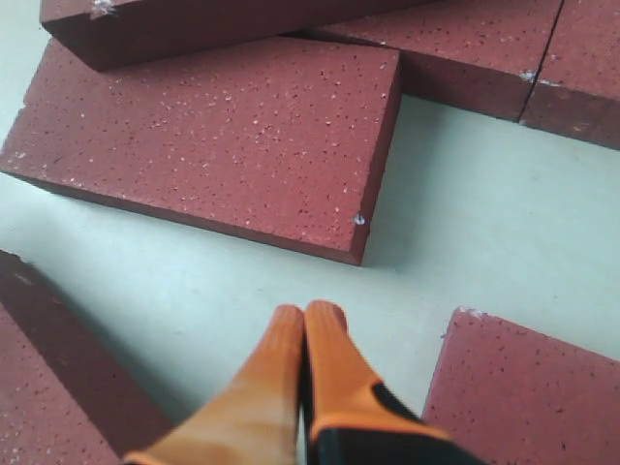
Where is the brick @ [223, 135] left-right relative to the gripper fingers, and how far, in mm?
47 left

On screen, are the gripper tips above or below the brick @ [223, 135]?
below

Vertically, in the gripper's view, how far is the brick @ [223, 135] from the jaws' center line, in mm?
16 up

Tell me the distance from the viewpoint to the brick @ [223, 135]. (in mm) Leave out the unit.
280

